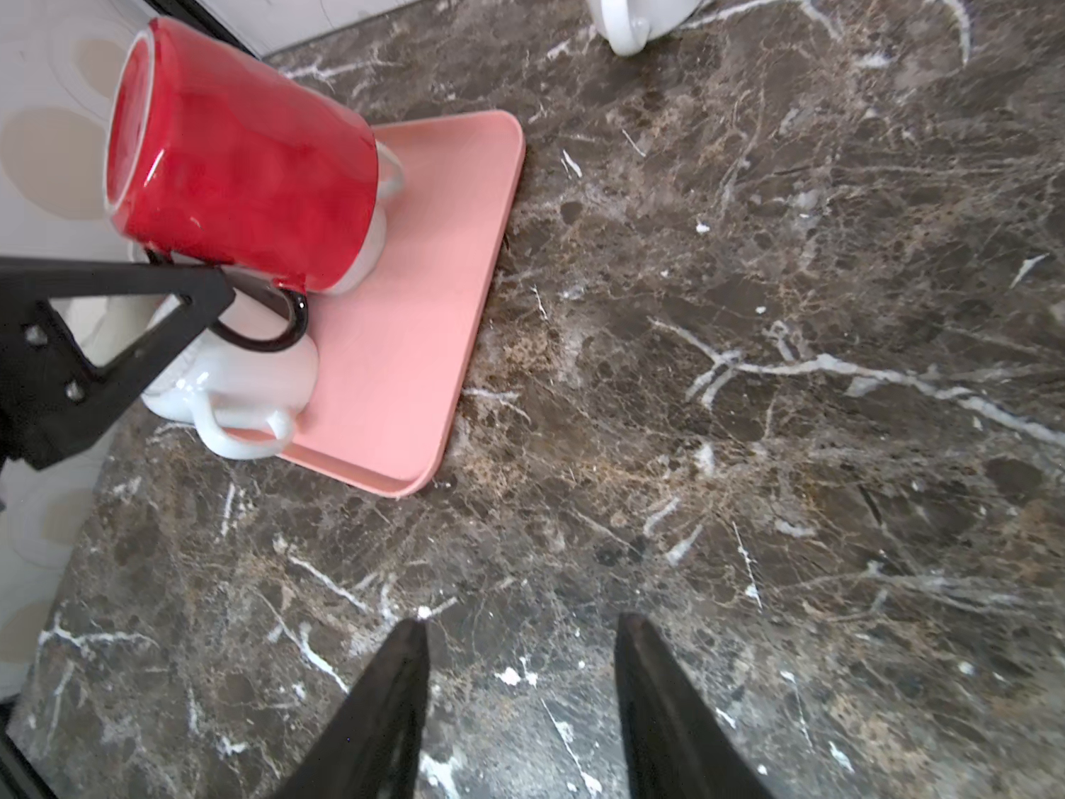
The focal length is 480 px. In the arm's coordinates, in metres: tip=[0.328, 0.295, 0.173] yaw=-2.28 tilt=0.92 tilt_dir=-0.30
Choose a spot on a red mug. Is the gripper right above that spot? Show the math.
Red mug: at (240, 162)
Going straight down, the gripper lands at: (672, 590)
Gap right in the picture ≈ -0.126 m
Gap up in the picture ≈ 0.159 m
Picture right, in the arm's axes = (cos(yaw), sin(yaw)) = (cos(-2.28), sin(-2.28)) = (-0.651, -0.759)
Picture up, in the arm's axes = (-sin(yaw), cos(yaw)) = (0.759, -0.651)
Move = gap right · picture right + gap up · picture up = -0.126 · (-0.651, -0.759) + 0.159 · (0.759, -0.651) = (0.203, -0.008) m
New position = tip + move = (0.328, 0.295) + (0.203, -0.008) = (0.531, 0.287) m
Length of the move = √(0.203² + (-0.008)²) = 0.203 m
Lined up (within 0.02 m)? 0.203 ≥ 0.02, so no
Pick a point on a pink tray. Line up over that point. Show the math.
Pink tray: at (431, 302)
Going straight down, the gripper lands at: (672, 590)
Gap right in the picture ≈ -0.148 m
Gap up in the picture ≈ 0.176 m
Picture right, in the arm's axes = (cos(yaw), sin(yaw)) = (cos(-2.28), sin(-2.28)) = (-0.651, -0.759)
Picture up, in the arm's axes = (-sin(yaw), cos(yaw)) = (0.759, -0.651)
Move = gap right · picture right + gap up · picture up = -0.148 · (-0.651, -0.759) + 0.176 · (0.759, -0.651) = (0.230, -0.002) m
New position = tip + move = (0.328, 0.295) + (0.230, -0.002) = (0.558, 0.293) m
Length of the move = √(0.230² + (-0.002)²) = 0.230 m
Lined up before moving (within 0.02 m)? 0.230 ≥ 0.02, so no
